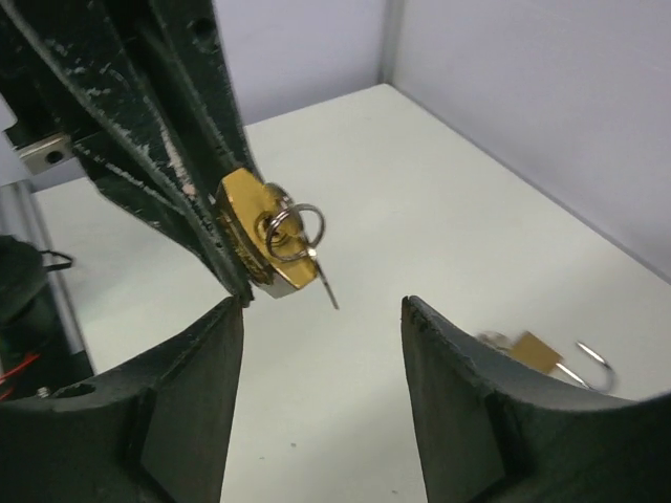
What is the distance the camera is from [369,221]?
27.01 inches

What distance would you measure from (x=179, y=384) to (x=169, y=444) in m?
0.01

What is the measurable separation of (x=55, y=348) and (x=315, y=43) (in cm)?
67.6

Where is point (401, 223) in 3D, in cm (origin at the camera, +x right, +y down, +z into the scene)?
(9.9, -4.2, 68.8)

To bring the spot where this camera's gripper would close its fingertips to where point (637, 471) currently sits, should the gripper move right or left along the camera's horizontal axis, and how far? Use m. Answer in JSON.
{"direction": "right", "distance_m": 0.032}

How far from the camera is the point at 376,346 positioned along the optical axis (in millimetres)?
545

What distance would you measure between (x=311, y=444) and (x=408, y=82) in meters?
0.77

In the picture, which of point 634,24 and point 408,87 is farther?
point 408,87

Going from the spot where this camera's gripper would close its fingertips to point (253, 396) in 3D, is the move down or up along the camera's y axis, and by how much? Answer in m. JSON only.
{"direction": "down", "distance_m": 0.142}

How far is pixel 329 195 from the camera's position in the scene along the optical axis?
2.362 feet

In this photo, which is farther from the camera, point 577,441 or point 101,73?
point 101,73

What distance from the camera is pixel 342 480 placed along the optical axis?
0.44 metres

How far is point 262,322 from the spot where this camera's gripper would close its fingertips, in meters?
0.42

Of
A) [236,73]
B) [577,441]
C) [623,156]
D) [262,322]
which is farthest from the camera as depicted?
[236,73]

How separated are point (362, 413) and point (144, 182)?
1.322 feet

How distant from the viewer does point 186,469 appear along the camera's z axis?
0.09 metres

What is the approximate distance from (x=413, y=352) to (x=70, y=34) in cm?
11.8

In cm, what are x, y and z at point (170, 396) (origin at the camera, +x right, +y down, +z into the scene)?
(-2.8, 2.5, 7.7)

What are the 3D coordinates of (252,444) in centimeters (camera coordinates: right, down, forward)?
(-8.5, 19.8, 46.0)

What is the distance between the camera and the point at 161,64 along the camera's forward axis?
12.5 cm

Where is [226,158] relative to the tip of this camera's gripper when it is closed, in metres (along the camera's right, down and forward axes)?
(-0.028, -0.045, -0.014)

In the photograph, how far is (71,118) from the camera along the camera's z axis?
0.459ft

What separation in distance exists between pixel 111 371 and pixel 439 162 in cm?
76.6

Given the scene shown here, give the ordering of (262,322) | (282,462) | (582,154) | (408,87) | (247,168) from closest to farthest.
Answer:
1. (247,168)
2. (282,462)
3. (262,322)
4. (582,154)
5. (408,87)

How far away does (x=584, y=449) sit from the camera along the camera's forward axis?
0.05 meters

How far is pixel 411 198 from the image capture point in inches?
28.68

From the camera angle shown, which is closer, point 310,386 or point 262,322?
point 310,386
